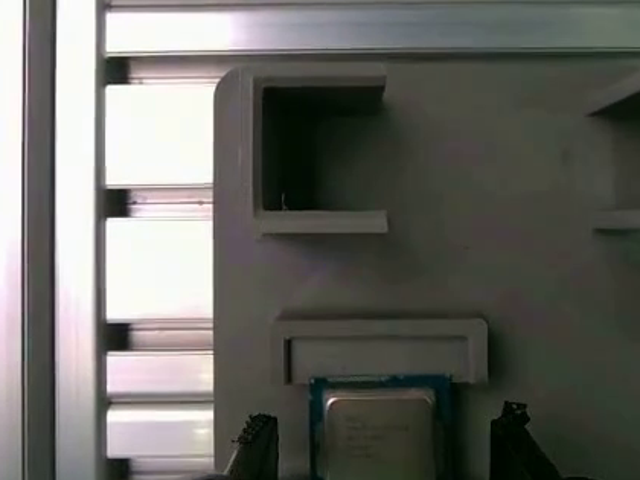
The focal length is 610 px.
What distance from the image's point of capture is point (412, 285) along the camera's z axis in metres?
0.17

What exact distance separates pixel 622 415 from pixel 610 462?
14 mm

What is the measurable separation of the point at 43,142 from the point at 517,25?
0.15 metres

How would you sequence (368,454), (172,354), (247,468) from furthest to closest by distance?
(172,354), (368,454), (247,468)

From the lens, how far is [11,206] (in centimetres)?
18.4

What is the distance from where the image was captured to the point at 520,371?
0.568 feet

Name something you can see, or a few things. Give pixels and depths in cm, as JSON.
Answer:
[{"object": "silvery-topped cpu", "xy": [381, 447], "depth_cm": 16.1}, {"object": "grey tray", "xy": [549, 313], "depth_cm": 17.2}]

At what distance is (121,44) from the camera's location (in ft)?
0.60

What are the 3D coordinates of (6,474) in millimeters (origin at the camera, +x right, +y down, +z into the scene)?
(-93, 70, 188)

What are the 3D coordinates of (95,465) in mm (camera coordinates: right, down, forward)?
(-67, 67, 188)

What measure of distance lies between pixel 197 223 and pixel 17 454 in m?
0.09

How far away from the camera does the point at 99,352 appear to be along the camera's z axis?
0.611ft

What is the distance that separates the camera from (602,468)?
6.84 inches

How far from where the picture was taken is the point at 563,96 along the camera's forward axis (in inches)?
6.66

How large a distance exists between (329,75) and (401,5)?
0.06m

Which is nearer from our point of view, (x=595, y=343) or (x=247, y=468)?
(x=247, y=468)

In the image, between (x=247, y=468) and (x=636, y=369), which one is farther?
(x=636, y=369)

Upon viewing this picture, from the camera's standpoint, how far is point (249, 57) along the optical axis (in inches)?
7.12
